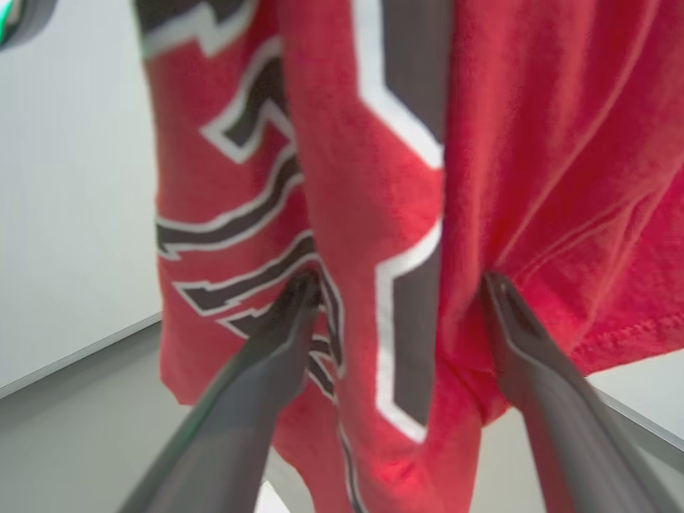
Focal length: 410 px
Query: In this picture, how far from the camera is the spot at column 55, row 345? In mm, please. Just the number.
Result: 600
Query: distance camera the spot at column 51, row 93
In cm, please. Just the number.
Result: 45.0
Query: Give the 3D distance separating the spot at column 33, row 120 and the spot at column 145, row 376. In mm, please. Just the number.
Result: 407
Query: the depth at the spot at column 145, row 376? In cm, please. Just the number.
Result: 68.2
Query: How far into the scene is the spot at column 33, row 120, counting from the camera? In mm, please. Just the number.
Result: 452
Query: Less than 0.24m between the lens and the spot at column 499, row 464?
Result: no
